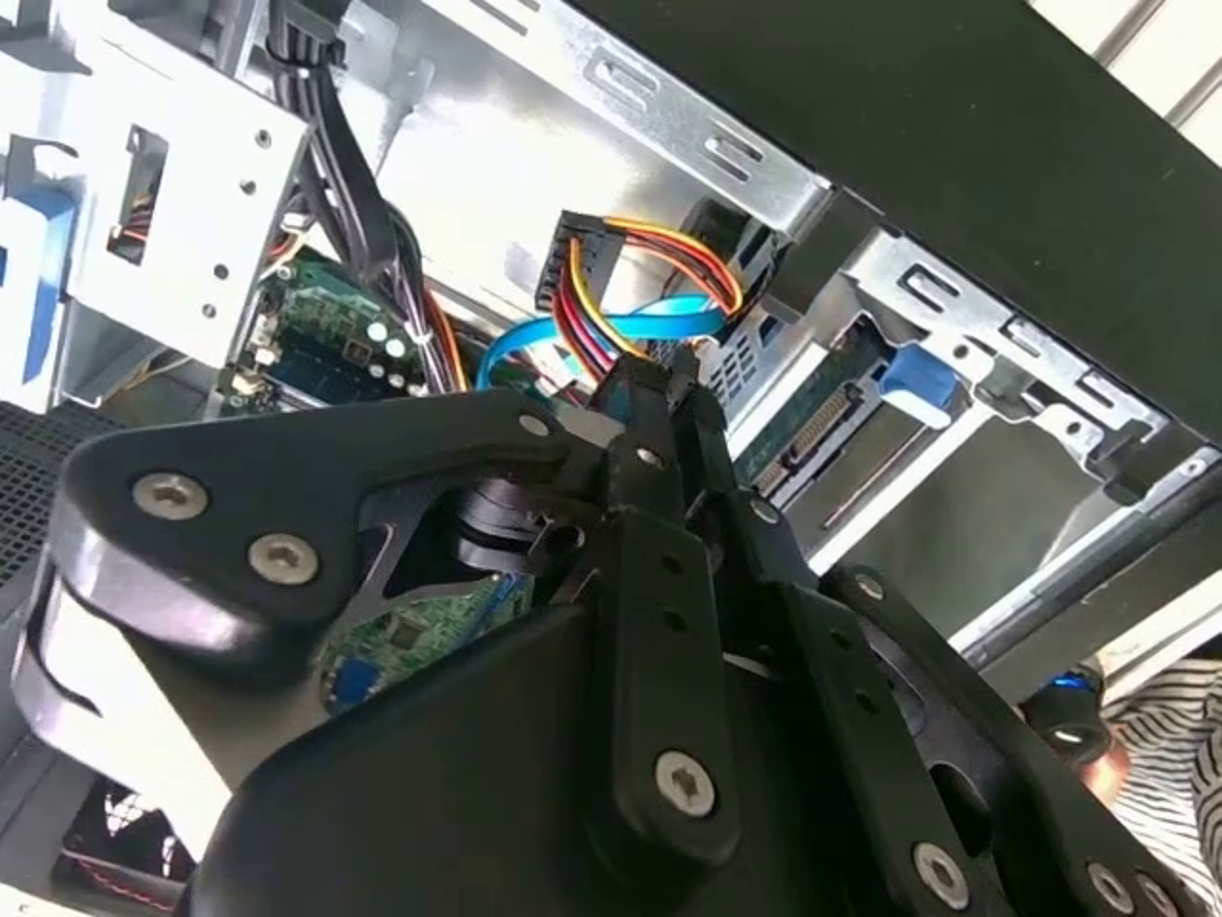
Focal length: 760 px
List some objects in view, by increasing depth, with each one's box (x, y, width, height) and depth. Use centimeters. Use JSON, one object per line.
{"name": "metal drive bracket", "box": [426, 0, 405, 235], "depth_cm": 12.1}
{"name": "metal drive bracket", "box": [44, 15, 263, 352], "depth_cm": 14.1}
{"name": "metal drive bracket", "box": [846, 231, 321, 226], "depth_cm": 14.8}
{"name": "blue plastic latch", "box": [878, 344, 79, 86], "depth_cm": 16.6}
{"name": "green circuit board", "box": [733, 329, 147, 158], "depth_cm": 17.7}
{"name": "black cable bundle", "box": [267, 0, 199, 392], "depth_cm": 19.6}
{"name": "blue flat cable", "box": [475, 294, 249, 96], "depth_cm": 21.7}
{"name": "green circuit board", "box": [277, 258, 111, 94], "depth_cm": 31.7}
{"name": "green circuit board", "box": [321, 577, 210, 136], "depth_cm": 44.5}

